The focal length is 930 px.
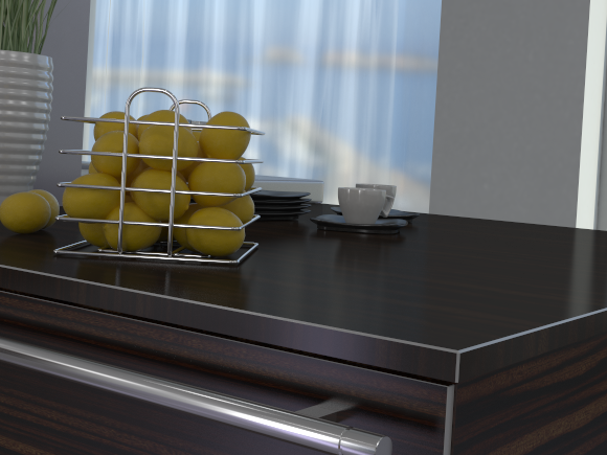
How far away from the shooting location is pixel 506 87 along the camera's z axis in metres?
4.17

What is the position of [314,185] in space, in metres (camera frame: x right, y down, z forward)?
(0.03, -0.10, 2.23)

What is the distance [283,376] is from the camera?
0.67m

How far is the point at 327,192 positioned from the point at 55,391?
4146mm

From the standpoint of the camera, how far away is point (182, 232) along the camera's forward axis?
102cm

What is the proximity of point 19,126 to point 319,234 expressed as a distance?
490 millimetres

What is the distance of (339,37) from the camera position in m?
4.86

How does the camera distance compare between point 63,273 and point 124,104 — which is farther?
point 124,104

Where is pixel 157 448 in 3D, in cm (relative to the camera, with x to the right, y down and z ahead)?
(-11, 17, 75)

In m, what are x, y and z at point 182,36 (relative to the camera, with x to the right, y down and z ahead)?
(-0.71, -1.13, 5.51)

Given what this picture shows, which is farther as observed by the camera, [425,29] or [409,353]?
[425,29]

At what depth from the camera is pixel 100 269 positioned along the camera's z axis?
34.5 inches

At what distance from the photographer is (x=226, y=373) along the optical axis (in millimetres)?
704

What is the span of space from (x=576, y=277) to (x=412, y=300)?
30cm

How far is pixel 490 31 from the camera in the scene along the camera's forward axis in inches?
166

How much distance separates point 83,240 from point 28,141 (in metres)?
0.40

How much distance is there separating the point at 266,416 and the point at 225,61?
190 inches

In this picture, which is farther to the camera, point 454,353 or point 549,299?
point 549,299

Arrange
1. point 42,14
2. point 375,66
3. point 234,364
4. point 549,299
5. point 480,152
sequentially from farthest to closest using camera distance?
point 375,66 > point 480,152 > point 42,14 > point 549,299 > point 234,364

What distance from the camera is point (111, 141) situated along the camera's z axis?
3.20 ft

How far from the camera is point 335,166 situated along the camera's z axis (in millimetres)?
4921

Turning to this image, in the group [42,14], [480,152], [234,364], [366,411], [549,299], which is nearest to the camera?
[366,411]

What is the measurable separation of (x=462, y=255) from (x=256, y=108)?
161 inches
